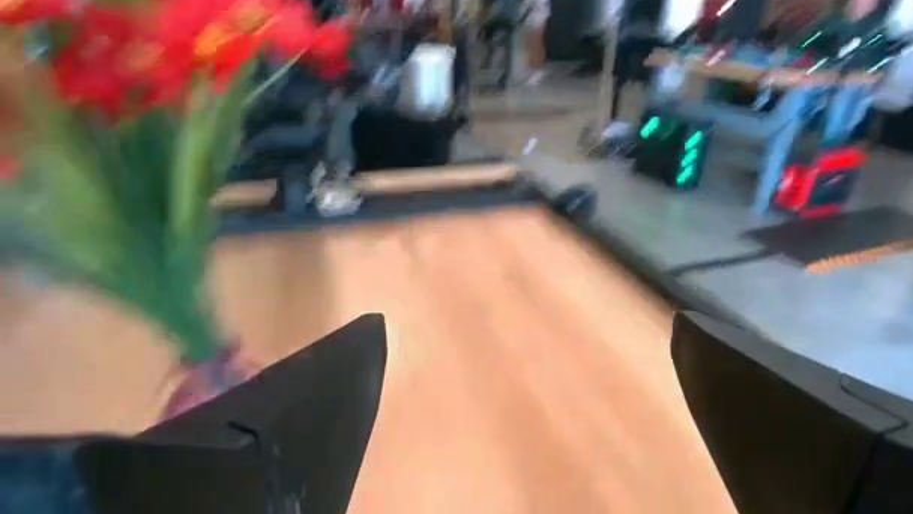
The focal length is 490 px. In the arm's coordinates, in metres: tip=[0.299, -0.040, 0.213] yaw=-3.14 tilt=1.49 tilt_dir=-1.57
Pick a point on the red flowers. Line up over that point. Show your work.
Red flowers: pixel (150, 62)
Going straight down, the gripper lands: below the image
Offset right in the image ≈ -0.119 m
Offset up in the image ≈ 0.077 m
Image right, in the arm's axes = (cos(yaw), sin(yaw)) = (cos(-3.14), sin(-3.14)) = (-1.000, -0.002)
Image up, in the arm's axes = (-sin(yaw), cos(yaw)) = (0.002, -1.000)
Move = offset right × image right + offset up × image up = -0.119 × (-1.000, -0.002) + 0.077 × (0.002, -1.000) = (0.119, -0.077) m
New position = tip + move = (0.299, -0.040) + (0.119, -0.077) = (0.418, -0.117) m
Distance to move = √(0.119² + (-0.077)²) = 0.142 m
Lined up before moving (within 0.02 m)? 0.142 ≥ 0.02, so no
